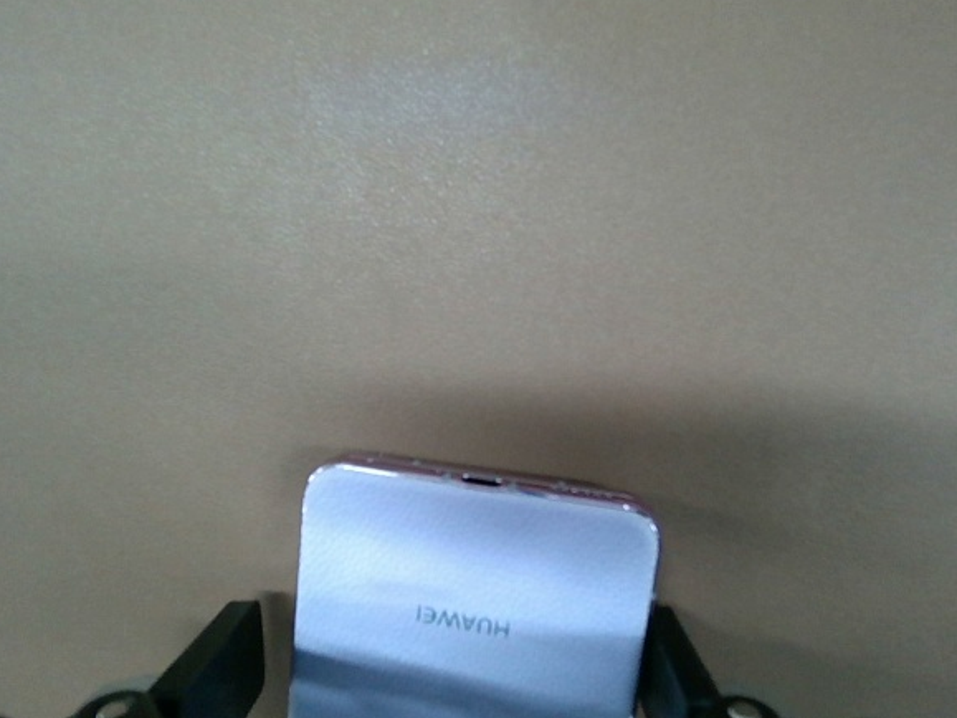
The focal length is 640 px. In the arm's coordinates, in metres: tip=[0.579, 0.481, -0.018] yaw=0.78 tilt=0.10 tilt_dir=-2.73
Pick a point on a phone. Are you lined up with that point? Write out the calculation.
Phone: pixel (473, 604)
Spot straight below the gripper: (456, 621)
Error right in the picture ≈ 0.008 m
Error up in the picture ≈ 0.018 m
Picture right, in the arm's axes = (cos(yaw), sin(yaw)) = (cos(0.78), sin(0.78)) = (0.711, 0.703)
Picture up, in the arm's axes = (-sin(yaw), cos(yaw)) = (-0.703, 0.711)
Move = error right × picture right + error up × picture up = 0.008 × (0.711, 0.703) + 0.018 × (-0.703, 0.711) = (-0.007, 0.018) m
New position = tip + move = (0.579, 0.481) + (-0.007, 0.018) = (0.572, 0.499) m
Length of the move = √((-0.007)² + 0.018²) = 0.019 m
Lined up (within 0.02 m)? 0.019 < 0.02, so yes
